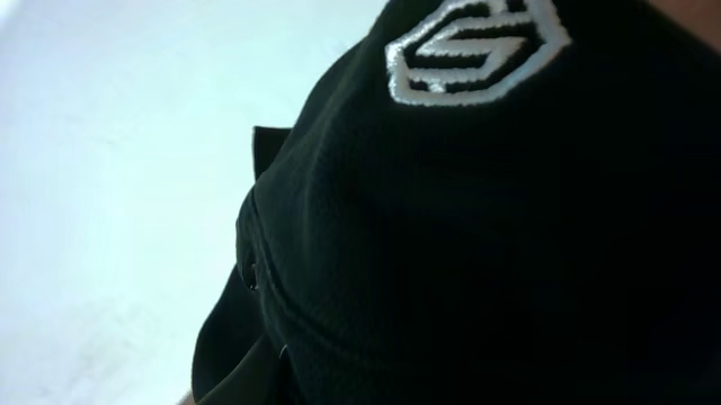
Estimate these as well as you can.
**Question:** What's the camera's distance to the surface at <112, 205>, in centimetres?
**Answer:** 35cm

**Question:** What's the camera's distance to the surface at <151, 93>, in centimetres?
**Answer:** 32cm

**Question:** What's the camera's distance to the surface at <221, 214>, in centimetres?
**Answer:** 40cm

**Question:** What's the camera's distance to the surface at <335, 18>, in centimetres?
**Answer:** 34cm

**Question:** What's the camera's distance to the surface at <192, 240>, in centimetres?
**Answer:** 40cm

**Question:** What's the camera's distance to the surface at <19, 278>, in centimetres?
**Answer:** 36cm

